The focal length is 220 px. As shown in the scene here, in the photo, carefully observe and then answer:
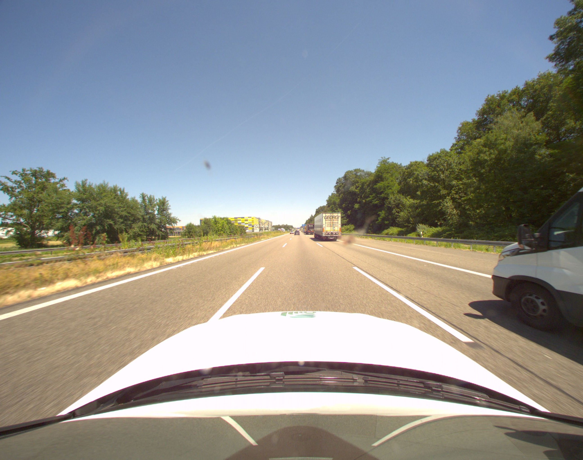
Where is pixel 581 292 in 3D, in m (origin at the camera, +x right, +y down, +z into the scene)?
(3.61, 0.79, 2.76)

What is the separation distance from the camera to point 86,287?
5956mm

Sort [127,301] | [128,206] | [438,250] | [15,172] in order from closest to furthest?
[127,301] → [438,250] → [128,206] → [15,172]

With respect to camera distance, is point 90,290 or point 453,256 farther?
point 453,256

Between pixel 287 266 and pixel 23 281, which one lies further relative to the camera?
pixel 287 266

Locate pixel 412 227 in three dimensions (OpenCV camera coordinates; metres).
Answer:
(23.94, -0.30, 44.51)

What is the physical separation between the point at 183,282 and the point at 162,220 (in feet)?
168

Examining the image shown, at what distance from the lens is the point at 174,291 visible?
550cm

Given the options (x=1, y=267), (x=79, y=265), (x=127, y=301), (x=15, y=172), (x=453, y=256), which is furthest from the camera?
(x=15, y=172)

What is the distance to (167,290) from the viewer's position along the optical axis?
220 inches

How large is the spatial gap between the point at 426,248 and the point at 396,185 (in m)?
69.2

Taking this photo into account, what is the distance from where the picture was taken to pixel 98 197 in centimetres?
3579

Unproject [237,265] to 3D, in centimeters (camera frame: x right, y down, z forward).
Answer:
(-253, 159, 949)

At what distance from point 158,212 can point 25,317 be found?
53.9 metres

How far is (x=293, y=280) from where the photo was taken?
6.47 meters

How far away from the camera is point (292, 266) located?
30.5 feet

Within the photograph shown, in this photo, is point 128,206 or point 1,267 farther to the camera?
point 128,206

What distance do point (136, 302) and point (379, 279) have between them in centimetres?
624

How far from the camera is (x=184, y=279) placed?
6.87 m

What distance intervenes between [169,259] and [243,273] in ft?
19.0

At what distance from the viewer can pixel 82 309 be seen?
4271 mm

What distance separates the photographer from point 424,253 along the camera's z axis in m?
13.5

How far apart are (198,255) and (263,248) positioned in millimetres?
6227
